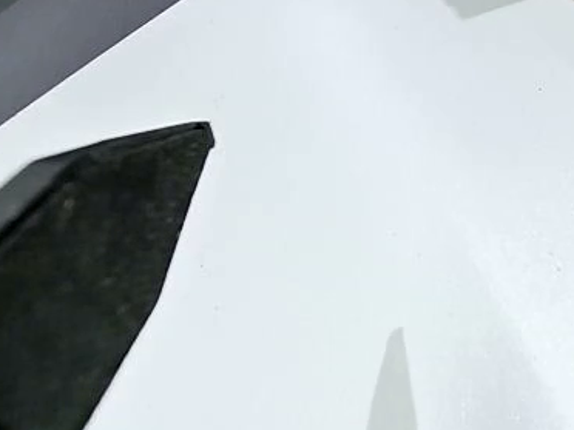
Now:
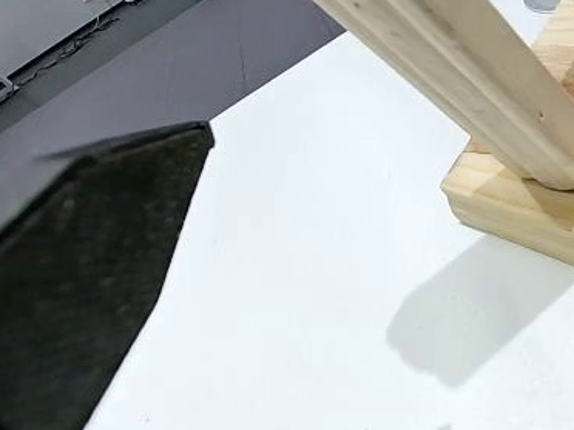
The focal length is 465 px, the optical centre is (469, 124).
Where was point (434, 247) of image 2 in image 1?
[448, 93]
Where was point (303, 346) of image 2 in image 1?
[322, 186]
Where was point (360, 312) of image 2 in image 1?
[377, 153]
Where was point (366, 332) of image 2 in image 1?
[386, 168]
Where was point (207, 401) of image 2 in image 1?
[229, 240]
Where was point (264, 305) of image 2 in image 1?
[276, 158]
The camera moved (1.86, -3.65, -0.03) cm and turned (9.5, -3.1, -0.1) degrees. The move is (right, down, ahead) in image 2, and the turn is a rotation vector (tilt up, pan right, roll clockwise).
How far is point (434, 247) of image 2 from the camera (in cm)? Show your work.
In image 1: (448, 93)
Lens distortion: small
With the camera's turn undone = (448, 93) rotated by (-9.5, 3.1, 0.1) degrees = (473, 170)
Parallax in y = 170 − 247 = -77 px
Pixels from centre = 170 − 124 = 46 px
Depth = (focal length × move down − pixels from centre × move ahead) ÷ parallax = (465 × (-3.65) − 46 × (-0.03)) ÷ (-77) = (-1697.25 − (-1.38)) ÷ (-77) = -1695.87 ÷ (-77) = 22.0 cm
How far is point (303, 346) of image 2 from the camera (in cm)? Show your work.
In image 1: (322, 186)
Lens distortion: small
With the camera's turn undone = (322, 186) rotated by (-9.5, 3.1, 0.1) degrees = (344, 265)
Parallax in y = 265 − 346 = -81 px
Pixels from centre = 265 − 124 = 141 px
Depth = (focal length × move down − pixels from centre × move ahead) ÷ parallax = (465 × (-3.65) − 141 × (-0.03)) ÷ (-81) = (-1697.25 − (-4.23)) ÷ (-81) = -1693.02 ÷ (-81) = 20.9 cm
